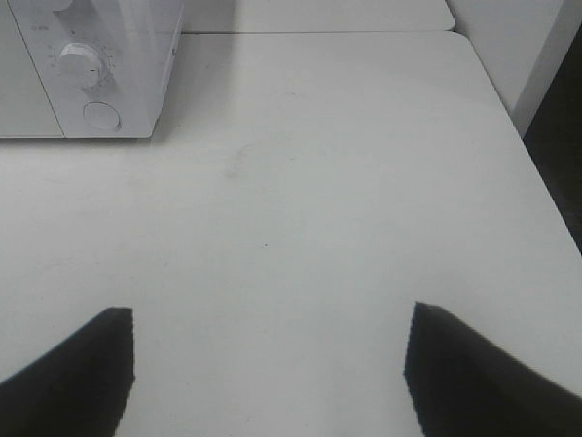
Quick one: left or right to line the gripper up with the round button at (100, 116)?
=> left
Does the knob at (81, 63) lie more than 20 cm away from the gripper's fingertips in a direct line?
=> yes
